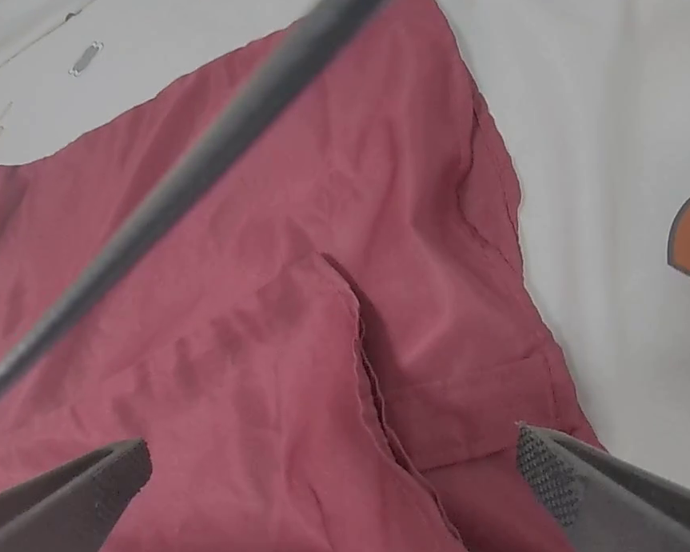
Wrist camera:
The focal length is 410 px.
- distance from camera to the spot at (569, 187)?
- 15.6cm.
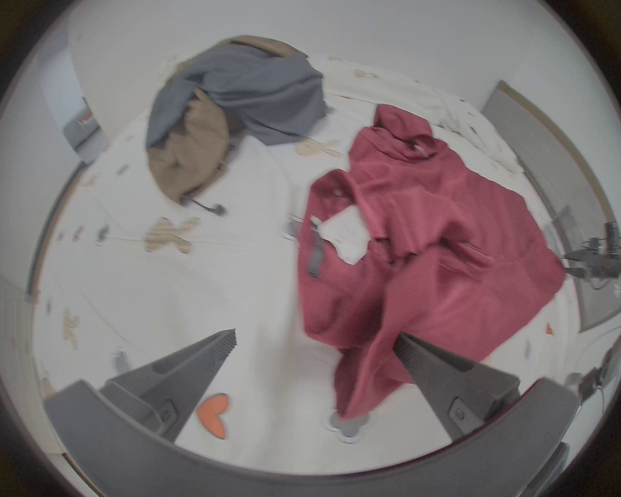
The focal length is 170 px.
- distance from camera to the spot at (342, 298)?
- 14.5cm.
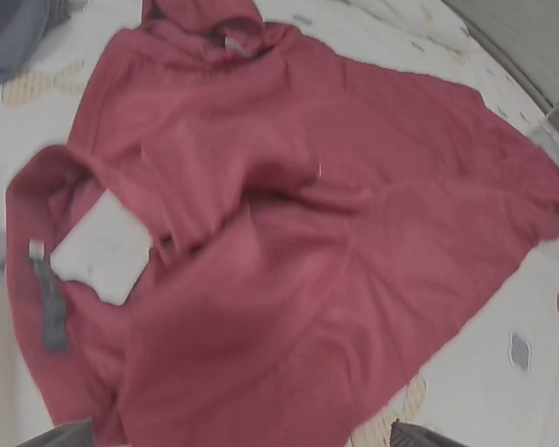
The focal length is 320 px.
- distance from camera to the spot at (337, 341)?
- 16.7cm.
